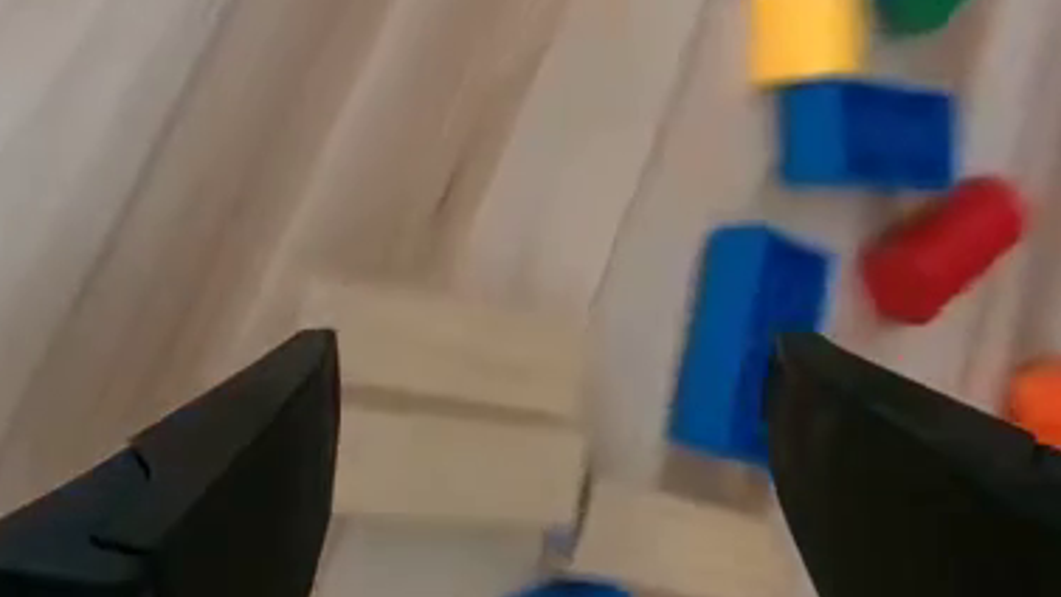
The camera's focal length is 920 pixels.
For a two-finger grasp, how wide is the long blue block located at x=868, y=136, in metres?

0.033 metres

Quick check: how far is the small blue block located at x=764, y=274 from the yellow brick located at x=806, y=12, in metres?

0.083 metres

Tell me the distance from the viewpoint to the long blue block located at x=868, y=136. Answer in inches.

10.9 inches

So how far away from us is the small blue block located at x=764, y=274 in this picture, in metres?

0.253 metres

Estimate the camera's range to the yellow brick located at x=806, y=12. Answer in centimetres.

27.5 centimetres

